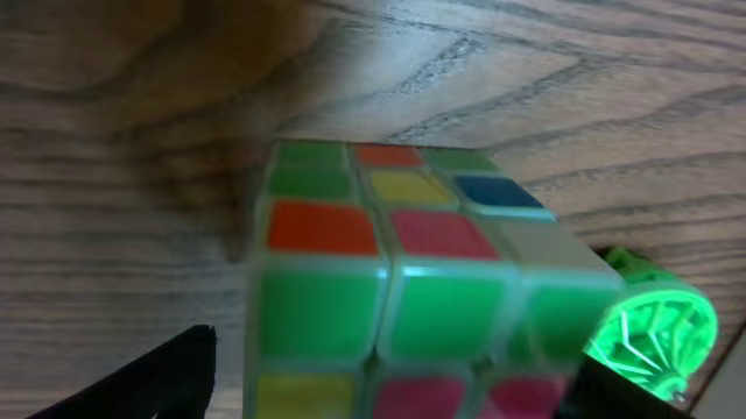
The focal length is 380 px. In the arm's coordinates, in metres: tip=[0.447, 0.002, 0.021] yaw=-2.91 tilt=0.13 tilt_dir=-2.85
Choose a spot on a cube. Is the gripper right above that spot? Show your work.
Cube: pixel (407, 291)
Where the gripper would land: (359, 275)
Error right in the image ≈ 0.001 m
Error up in the image ≈ 0.039 m (measured in the arm's xy plane; from this camera angle, the point appears below the landing spot)
Image right, in the arm's axes = (cos(yaw), sin(yaw)) = (cos(-2.91), sin(-2.91)) = (-0.973, -0.230)
Image up, in the arm's axes = (-sin(yaw), cos(yaw)) = (0.230, -0.973)
Move = error right × image right + error up × image up = 0.001 × (-0.973, -0.230) + 0.039 × (0.230, -0.973) = (0.008, -0.038) m
New position = tip + move = (0.447, 0.002) + (0.008, -0.038) = (0.455, -0.036) m
Length of the move = √(0.008² + (-0.038)²) = 0.039 m
Lined up (within 0.02 m)? 0.039 ≥ 0.02, so no
